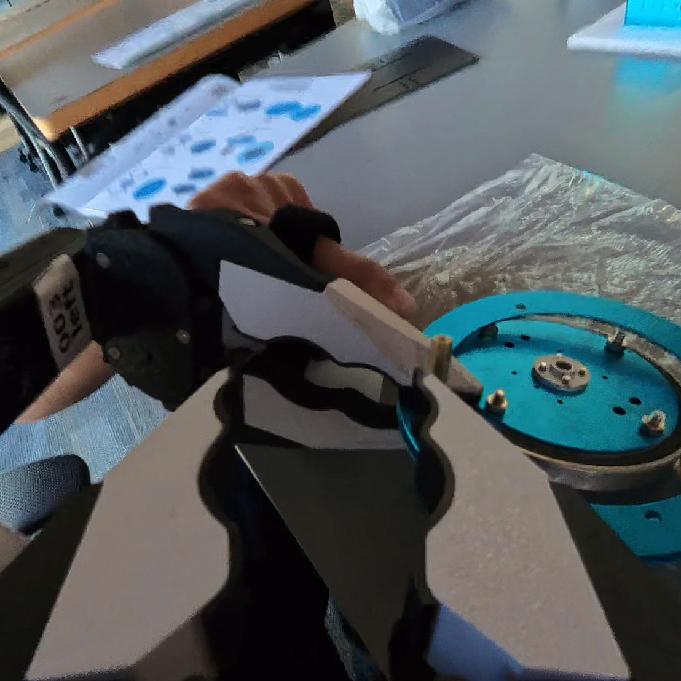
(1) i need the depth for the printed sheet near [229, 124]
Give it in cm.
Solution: 62.4 cm
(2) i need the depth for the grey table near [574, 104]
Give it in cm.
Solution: 41.7 cm
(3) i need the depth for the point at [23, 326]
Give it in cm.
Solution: 16.7 cm
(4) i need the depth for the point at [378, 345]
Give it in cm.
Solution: 17.1 cm
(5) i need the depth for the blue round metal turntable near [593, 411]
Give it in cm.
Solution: 17.0 cm
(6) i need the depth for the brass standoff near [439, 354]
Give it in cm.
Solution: 16.3 cm
